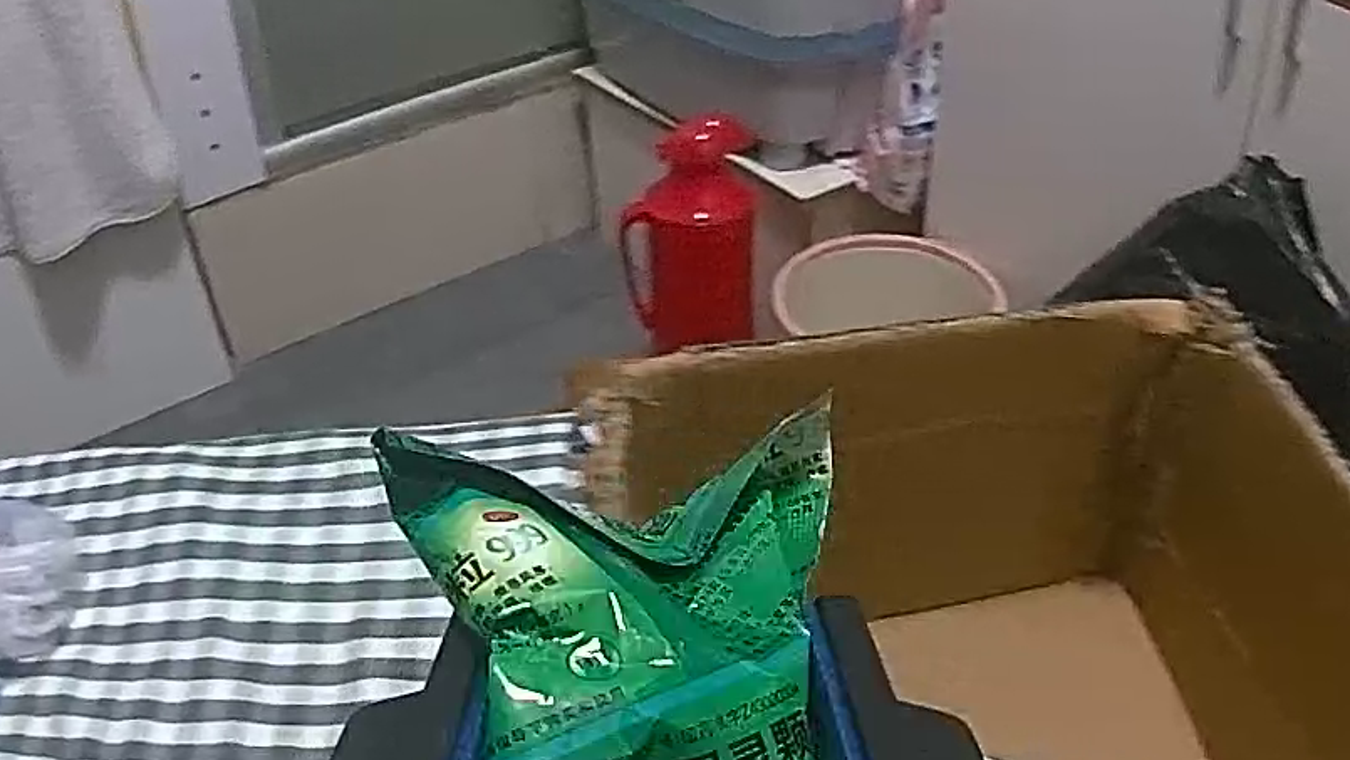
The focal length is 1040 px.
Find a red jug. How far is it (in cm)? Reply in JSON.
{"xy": [691, 267], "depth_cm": 109.1}
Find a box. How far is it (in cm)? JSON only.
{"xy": [1092, 532], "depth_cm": 40.4}
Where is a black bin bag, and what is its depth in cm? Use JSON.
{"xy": [1241, 245], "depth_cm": 67.6}
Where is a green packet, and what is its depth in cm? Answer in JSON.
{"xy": [644, 745], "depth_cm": 9.5}
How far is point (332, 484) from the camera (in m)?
0.426
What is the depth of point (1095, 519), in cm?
39.9
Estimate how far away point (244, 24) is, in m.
1.165
